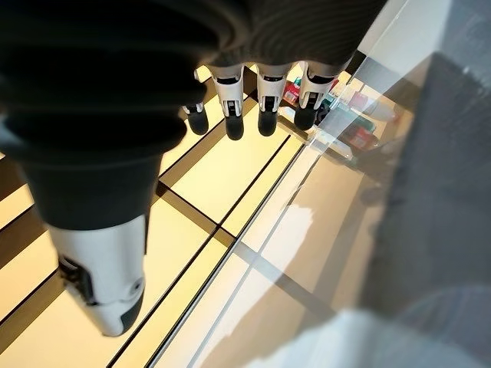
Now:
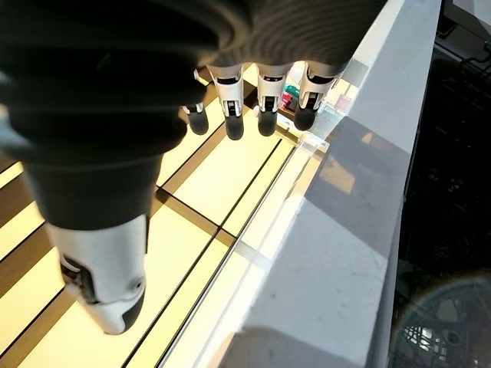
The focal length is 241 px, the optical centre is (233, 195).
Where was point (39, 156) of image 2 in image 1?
on the gripper
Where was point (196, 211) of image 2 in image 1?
[195, 207]
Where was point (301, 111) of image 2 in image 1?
on the gripper
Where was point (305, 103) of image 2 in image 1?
on the gripper
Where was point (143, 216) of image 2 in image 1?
on the gripper
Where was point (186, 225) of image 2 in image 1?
[182, 221]
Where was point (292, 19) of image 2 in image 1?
on the gripper
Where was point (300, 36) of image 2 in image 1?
on the gripper
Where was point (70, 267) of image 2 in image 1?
on the gripper
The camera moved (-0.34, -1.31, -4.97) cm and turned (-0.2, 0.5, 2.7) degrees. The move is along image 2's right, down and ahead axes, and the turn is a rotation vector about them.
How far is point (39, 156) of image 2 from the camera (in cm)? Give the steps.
Match in image 1: it moves with the camera, so can't triangulate
Depth ~ 4.8 cm
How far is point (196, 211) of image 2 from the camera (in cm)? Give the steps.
Match in image 1: (195, 207)
Lens distortion: small
With the camera's turn undone = (195, 207) rotated by (0.2, -0.5, -2.7) degrees = (193, 208)
Parallax in x = 193 - 196 = -3 px, too small to triangulate
Depth ~ 85.2 cm
